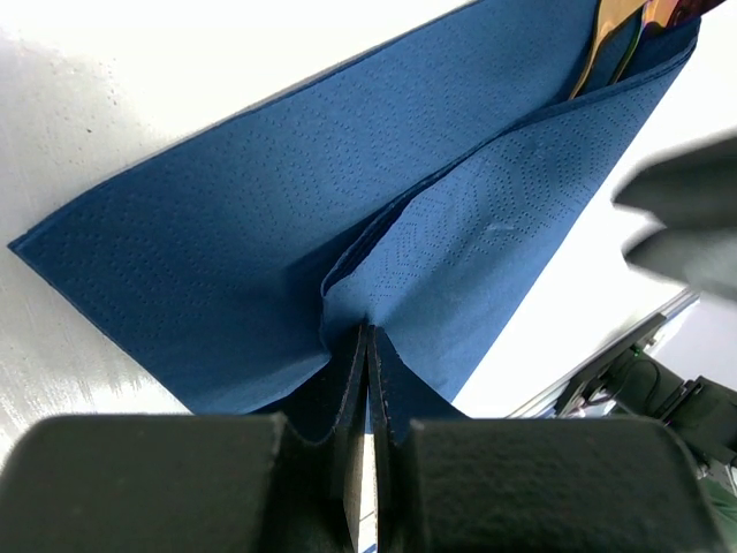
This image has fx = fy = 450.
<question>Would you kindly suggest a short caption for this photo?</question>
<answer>Gripper at a folded blue napkin</answer>
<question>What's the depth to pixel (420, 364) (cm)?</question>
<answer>18.1 centimeters.</answer>
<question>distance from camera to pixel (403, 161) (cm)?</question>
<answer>11.3 centimeters.</answer>
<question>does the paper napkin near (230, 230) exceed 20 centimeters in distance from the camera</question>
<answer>Nope.</answer>
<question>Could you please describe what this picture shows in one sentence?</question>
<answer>A dark gripper reaches down to a folded blue napkin with a dotted texture on a white surface, with shiny metallic items lying at the napkin's far end.</answer>
